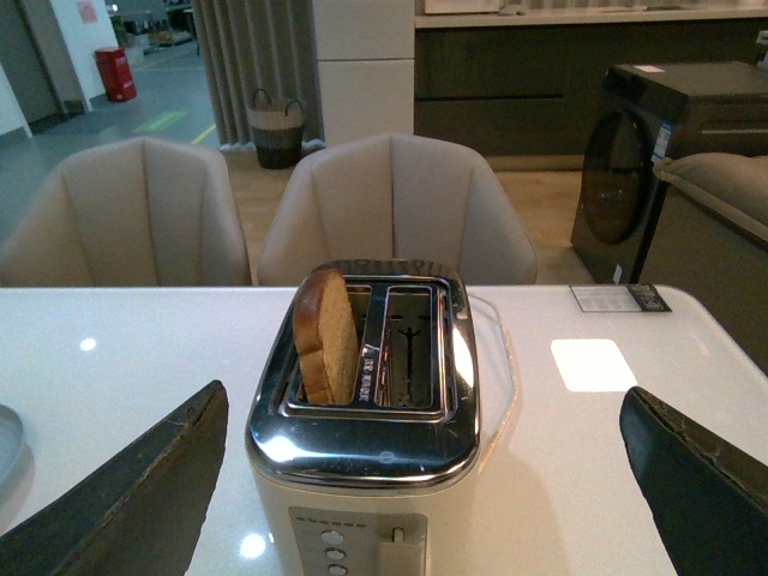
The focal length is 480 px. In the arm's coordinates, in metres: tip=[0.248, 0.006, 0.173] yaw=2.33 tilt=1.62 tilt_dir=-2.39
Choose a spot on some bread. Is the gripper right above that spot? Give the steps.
Bread: at (324, 323)
Spot straight below the gripper: below the image
Gap right in the image ~ -0.053 m
Gap up in the image ~ 0.212 m
Image right, in the arm's axes = (cos(yaw), sin(yaw)) = (cos(2.33), sin(2.33)) = (-0.688, 0.725)
Image up, in the arm's axes = (-sin(yaw), cos(yaw)) = (-0.725, -0.688)
Move = gap right * image right + gap up * image up = -0.053 * (-0.688, 0.725) + 0.212 * (-0.725, -0.688) = (-0.117, -0.184) m
New position = tip + move = (0.248, 0.006) + (-0.117, -0.184) = (0.131, -0.178) m
Length of the move = sqrt((-0.117)**2 + (-0.184)**2) = 0.218 m
Lined up (within 0.02 m)? 0.218 >= 0.02, so no
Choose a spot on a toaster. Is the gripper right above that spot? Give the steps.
Toaster: at (366, 480)
Spot straight below the gripper: below the image
Gap right in the image ~ -0.022 m
Gap up in the image ~ 0.110 m
Image right, in the arm's axes = (cos(yaw), sin(yaw)) = (cos(2.33), sin(2.33)) = (-0.688, 0.725)
Image up, in the arm's axes = (-sin(yaw), cos(yaw)) = (-0.725, -0.688)
Move = gap right * image right + gap up * image up = -0.022 * (-0.688, 0.725) + 0.110 * (-0.725, -0.688) = (-0.065, -0.092) m
New position = tip + move = (0.248, 0.006) + (-0.065, -0.092) = (0.183, -0.086) m
Length of the move = sqrt((-0.065)**2 + (-0.092)**2) = 0.113 m
Lined up (within 0.02 m)? 0.113 >= 0.02, so no
